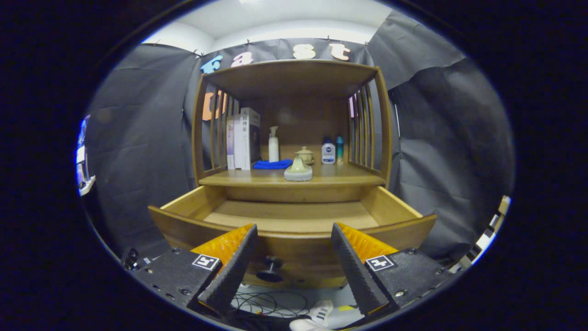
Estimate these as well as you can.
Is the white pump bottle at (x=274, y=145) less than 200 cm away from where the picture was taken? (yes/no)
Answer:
yes
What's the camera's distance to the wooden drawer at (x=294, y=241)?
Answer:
around 14.1 cm
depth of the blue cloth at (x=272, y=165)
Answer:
around 55.2 cm
